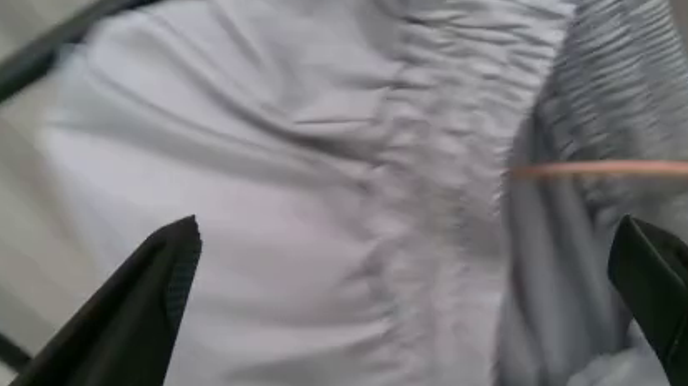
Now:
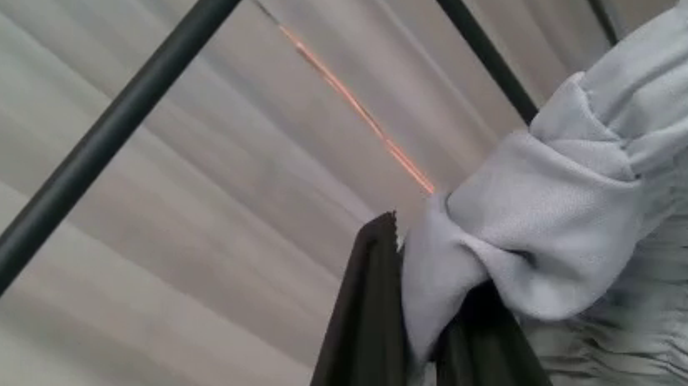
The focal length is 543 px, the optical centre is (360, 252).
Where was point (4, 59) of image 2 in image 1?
out of view
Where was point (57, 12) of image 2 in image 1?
out of view
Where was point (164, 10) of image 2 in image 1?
out of view
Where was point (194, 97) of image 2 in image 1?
out of view
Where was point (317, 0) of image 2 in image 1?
out of view
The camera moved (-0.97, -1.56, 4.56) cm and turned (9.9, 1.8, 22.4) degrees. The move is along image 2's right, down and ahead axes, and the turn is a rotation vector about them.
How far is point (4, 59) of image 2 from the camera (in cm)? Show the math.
Match in image 1: out of view, so can't triangulate
Depth by eye ≈ 82.6 cm
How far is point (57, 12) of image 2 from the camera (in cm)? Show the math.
Match in image 1: out of view, so can't triangulate
Depth by eye ≈ 86.3 cm
